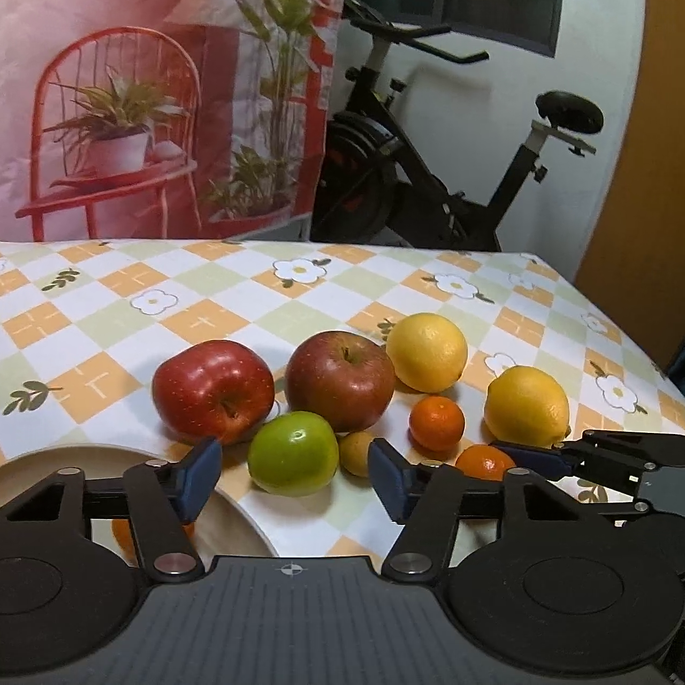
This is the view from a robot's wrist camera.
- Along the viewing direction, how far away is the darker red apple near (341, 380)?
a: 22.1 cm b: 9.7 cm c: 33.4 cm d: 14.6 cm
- a
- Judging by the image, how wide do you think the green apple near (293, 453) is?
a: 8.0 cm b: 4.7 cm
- b
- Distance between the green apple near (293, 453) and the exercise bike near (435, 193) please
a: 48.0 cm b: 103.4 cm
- b
